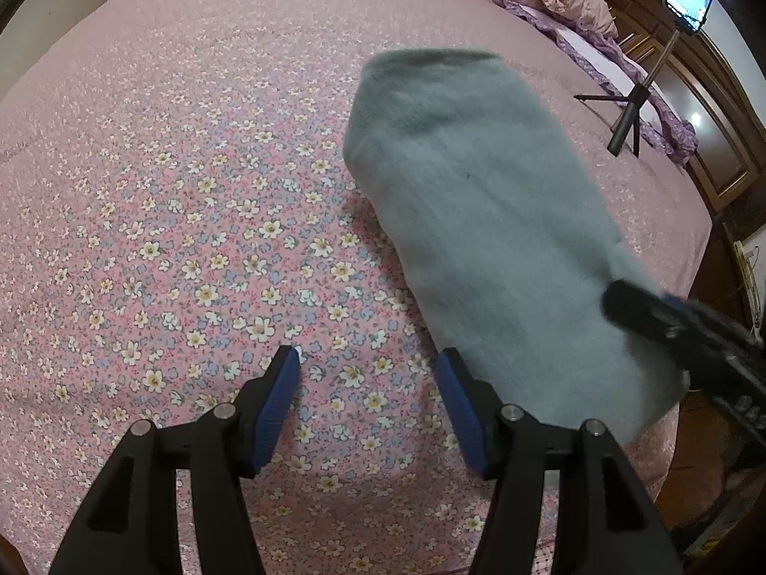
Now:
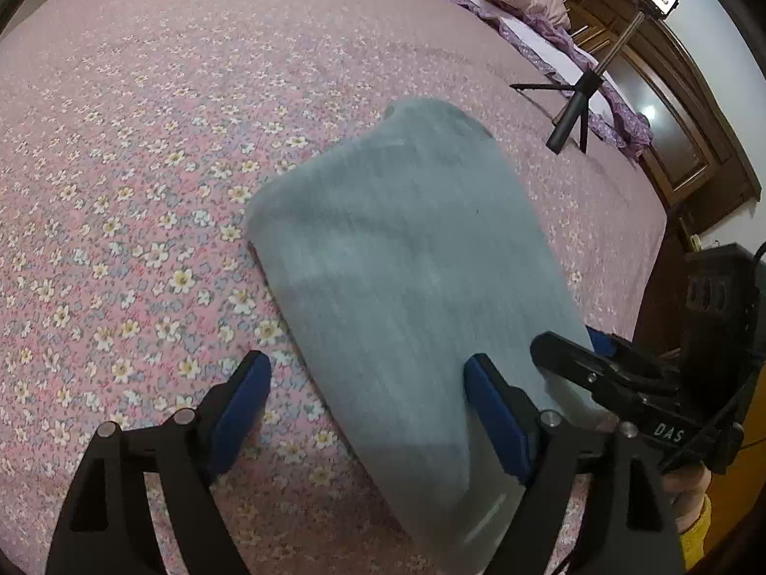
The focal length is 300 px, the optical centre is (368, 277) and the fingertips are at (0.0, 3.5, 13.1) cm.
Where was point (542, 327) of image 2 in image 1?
[614, 276]
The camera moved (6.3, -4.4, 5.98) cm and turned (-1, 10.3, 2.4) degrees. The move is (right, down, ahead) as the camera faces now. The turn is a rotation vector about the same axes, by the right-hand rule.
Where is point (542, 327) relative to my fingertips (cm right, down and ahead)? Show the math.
In image 1: (614, 276)
Lens distortion: too large to triangulate
Depth ≈ 14.7 cm
Right of the camera ≈ 9.8 cm
Down from the camera ≈ 2.8 cm
Offset = (right, down, depth) − fingertips = (9.8, 2.8, 14.7) − (0.0, 3.5, 13.1) = (9.8, -0.7, 1.6) cm
Between the fingers? no
